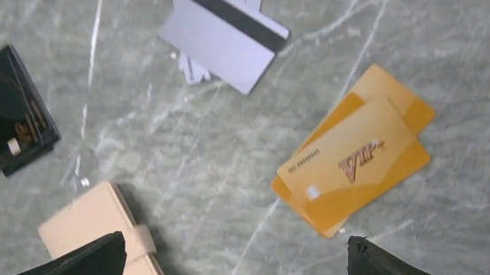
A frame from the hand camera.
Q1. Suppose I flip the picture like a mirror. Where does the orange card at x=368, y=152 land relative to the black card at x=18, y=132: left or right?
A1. left

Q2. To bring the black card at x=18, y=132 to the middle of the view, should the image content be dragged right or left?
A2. right

